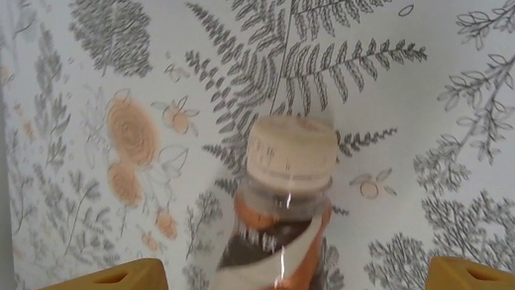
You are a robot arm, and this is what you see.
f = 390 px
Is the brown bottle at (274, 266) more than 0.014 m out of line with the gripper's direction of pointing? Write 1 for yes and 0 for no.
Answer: 1
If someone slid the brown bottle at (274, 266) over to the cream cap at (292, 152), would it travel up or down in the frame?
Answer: up
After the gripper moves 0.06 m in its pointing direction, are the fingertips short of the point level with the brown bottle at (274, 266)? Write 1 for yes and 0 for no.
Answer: 0
